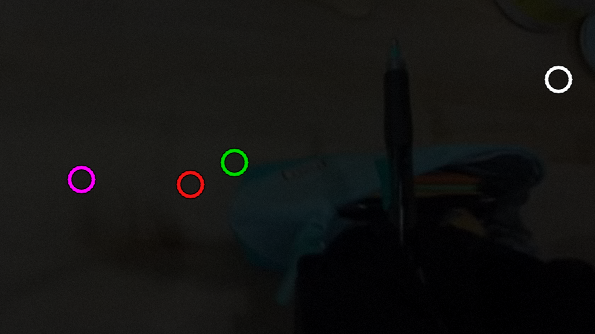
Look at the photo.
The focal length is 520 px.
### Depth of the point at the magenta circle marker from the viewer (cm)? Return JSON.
{"answer_cm": 38.7}

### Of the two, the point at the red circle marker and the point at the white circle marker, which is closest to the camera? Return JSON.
{"answer": "point at the red circle marker"}

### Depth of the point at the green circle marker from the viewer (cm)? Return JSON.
{"answer_cm": 41.5}

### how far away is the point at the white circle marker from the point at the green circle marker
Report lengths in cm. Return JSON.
{"answer_cm": 32.1}

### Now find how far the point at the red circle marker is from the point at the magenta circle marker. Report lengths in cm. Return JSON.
{"answer_cm": 8.1}

